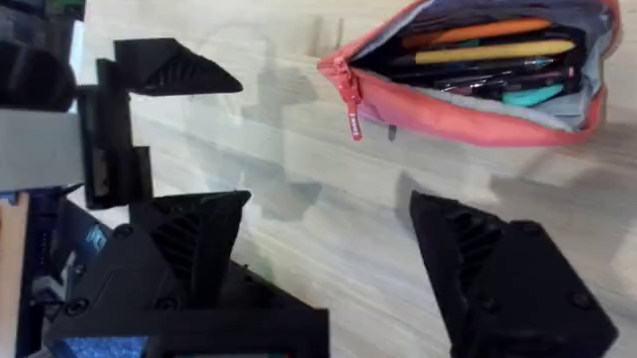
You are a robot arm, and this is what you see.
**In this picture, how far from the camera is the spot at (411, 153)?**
368 millimeters from the camera.

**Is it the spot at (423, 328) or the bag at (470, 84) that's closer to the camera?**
The bag at (470, 84).

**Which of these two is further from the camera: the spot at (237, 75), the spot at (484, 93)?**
The spot at (237, 75) is further away.

